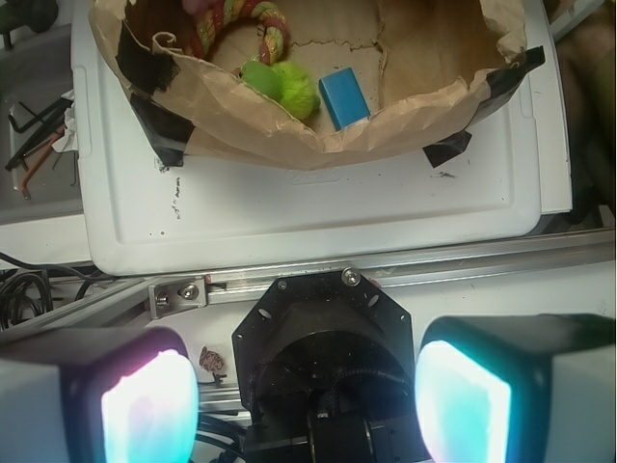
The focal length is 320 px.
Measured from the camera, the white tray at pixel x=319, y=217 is 28.5 centimetres away.
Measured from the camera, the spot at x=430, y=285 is 29.2 centimetres away.
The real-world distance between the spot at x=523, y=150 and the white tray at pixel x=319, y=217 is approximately 20.1 centimetres.
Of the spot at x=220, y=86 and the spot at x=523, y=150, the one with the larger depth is the spot at x=523, y=150.
